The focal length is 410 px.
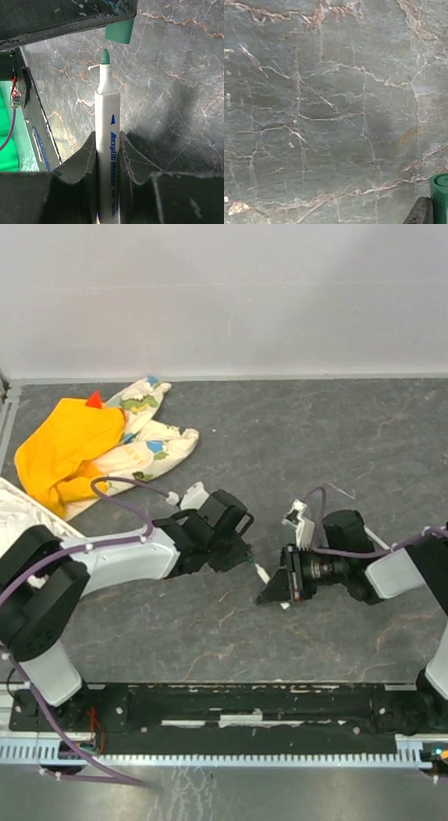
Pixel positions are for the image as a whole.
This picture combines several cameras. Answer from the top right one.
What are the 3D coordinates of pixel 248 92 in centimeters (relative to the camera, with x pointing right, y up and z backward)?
(-2.5, 0.5, -13.6)

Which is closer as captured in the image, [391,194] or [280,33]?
[280,33]

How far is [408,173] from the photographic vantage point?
16.4 centimetres

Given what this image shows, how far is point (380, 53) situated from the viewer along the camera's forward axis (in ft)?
0.471

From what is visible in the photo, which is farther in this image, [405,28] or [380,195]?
[380,195]

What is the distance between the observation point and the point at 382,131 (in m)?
0.154

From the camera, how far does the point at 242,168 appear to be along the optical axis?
5.64 inches

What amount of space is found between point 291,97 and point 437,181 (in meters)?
0.055

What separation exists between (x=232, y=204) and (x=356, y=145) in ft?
0.147

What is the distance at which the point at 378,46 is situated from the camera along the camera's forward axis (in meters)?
0.142

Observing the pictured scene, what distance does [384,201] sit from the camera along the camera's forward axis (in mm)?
165

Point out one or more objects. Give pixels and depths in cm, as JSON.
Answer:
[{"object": "short dark green pen cap", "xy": [447, 201], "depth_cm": 13.0}]

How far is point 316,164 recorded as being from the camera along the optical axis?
150mm

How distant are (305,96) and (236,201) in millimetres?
41

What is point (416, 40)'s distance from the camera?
14.6 cm

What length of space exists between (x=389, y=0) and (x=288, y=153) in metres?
0.060

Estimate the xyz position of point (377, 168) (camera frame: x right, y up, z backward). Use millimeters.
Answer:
(16, -21, -158)
